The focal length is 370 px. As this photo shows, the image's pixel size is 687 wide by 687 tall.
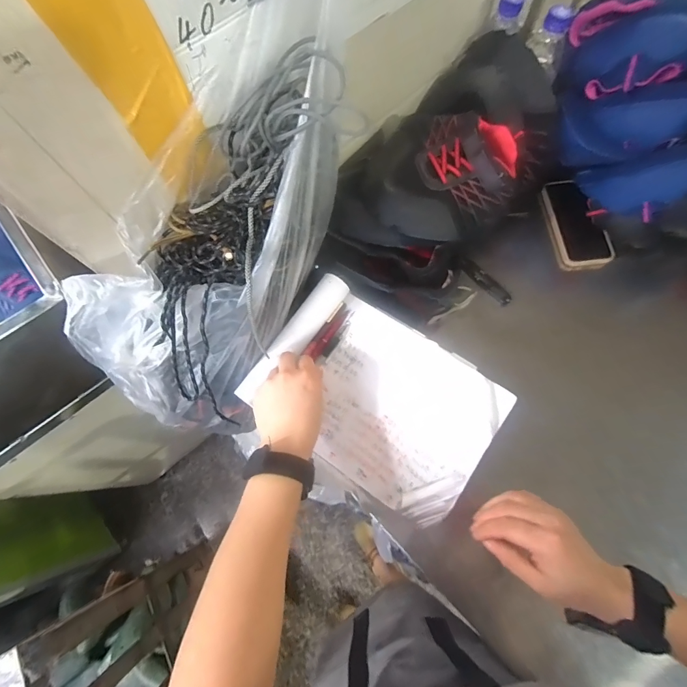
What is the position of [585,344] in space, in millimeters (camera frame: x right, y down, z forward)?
(396, 2, 608)

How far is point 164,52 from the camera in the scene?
27.2 cm

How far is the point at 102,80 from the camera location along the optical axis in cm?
25.8

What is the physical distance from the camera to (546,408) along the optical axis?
571 millimetres

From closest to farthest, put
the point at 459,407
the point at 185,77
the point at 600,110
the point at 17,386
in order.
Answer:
the point at 185,77 < the point at 459,407 < the point at 600,110 < the point at 17,386

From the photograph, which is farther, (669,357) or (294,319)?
(669,357)

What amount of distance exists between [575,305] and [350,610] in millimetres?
978

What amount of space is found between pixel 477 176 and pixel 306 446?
14.90 inches

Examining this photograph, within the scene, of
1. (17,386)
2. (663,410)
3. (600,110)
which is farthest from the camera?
(17,386)

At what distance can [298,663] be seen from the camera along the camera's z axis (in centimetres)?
108.0

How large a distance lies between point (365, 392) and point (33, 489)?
2.409 feet

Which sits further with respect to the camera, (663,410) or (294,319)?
(663,410)

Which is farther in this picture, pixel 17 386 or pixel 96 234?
pixel 17 386

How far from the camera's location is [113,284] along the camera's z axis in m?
0.34

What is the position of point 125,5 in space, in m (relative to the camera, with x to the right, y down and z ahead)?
(-0.140, -0.217, 0.238)

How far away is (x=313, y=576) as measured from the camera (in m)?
1.15

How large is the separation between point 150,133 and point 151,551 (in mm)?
1292

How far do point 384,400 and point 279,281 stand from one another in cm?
19.1

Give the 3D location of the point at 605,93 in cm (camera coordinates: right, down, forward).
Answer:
(33.6, -32.0, 47.7)

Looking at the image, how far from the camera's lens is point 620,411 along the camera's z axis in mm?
573

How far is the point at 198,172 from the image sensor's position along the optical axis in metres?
0.36

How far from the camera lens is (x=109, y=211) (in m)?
0.33

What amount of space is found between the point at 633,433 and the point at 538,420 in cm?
14.2
